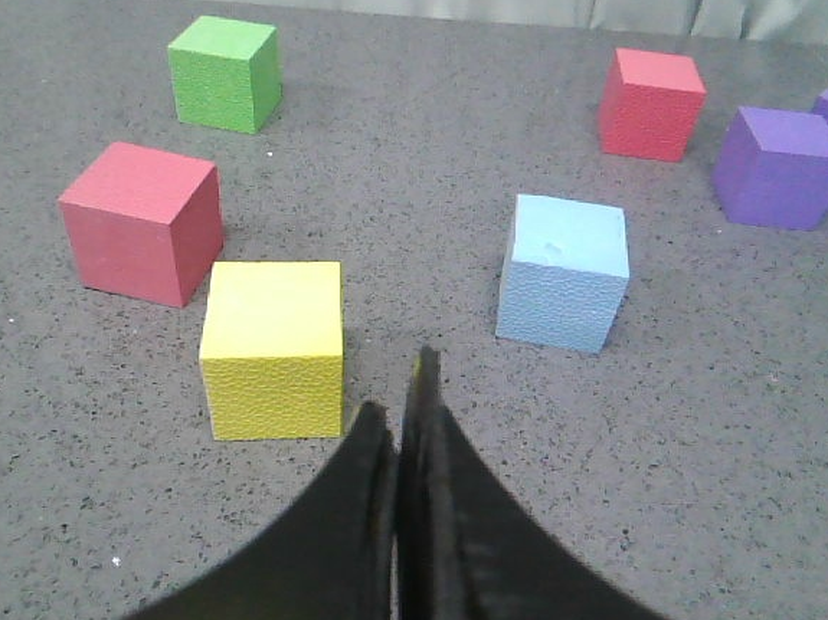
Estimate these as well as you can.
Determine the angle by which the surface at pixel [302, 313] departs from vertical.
approximately 89 deg
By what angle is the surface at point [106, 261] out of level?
approximately 89 deg
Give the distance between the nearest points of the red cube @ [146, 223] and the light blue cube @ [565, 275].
approximately 16.5 centimeters
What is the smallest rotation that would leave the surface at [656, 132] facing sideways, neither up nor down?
approximately 1 deg
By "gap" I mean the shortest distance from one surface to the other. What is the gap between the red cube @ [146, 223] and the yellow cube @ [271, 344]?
approximately 4.2 centimeters
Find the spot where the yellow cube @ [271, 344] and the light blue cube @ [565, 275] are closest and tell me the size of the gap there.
approximately 8.6 centimeters
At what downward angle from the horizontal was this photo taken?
approximately 44 deg
